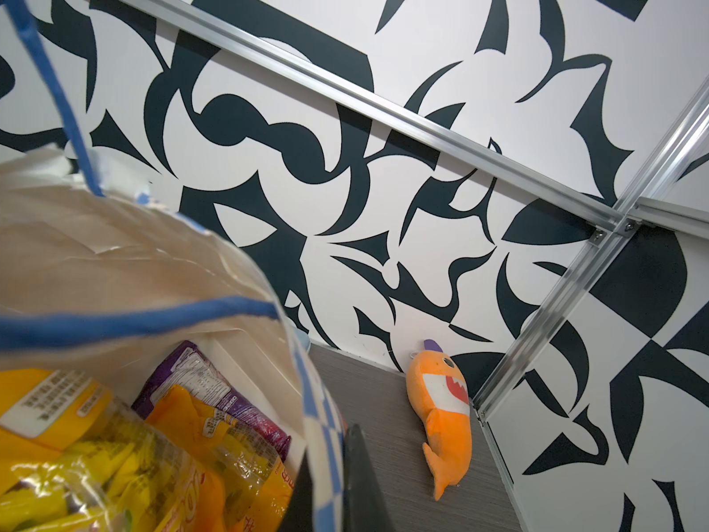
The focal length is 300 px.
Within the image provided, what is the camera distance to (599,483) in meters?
0.42

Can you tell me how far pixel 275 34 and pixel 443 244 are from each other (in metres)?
0.41

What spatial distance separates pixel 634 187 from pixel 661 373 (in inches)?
11.00

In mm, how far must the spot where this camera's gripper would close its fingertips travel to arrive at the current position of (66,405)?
108

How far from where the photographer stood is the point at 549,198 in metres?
0.49

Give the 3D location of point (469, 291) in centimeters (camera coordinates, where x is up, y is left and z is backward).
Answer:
(-4.7, -22.8, -58.7)

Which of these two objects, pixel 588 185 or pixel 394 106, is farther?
pixel 588 185

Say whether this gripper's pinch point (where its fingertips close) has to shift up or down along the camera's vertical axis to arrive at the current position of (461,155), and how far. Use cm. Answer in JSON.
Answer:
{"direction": "up", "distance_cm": 21.4}

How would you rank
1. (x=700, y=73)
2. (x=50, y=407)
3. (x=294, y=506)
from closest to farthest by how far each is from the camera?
(x=294, y=506) → (x=50, y=407) → (x=700, y=73)

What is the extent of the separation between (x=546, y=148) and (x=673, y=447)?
414 mm

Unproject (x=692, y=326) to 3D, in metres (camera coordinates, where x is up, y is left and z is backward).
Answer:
(-0.074, -0.444, -0.390)

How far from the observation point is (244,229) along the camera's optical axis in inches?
21.64

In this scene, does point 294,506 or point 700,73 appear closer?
point 294,506

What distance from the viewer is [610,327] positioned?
1.593ft

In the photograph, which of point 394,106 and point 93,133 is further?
point 93,133

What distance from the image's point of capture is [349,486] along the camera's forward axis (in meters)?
0.07

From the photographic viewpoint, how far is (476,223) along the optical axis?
1.758 feet

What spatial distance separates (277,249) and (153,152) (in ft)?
0.82

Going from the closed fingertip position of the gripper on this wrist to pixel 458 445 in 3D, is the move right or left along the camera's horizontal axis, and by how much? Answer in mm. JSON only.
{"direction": "right", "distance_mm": 157}

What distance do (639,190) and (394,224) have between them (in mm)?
405

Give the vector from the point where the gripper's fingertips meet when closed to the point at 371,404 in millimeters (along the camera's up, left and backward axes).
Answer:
(-172, -29, -419)

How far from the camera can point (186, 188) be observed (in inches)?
20.55

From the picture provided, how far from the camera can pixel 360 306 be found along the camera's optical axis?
1.970ft

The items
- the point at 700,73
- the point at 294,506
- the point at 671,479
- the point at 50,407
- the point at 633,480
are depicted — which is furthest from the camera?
the point at 700,73

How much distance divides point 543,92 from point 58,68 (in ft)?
2.41

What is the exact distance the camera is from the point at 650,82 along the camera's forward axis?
452 mm

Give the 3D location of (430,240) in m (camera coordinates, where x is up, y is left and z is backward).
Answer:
(0.044, -0.141, -0.550)
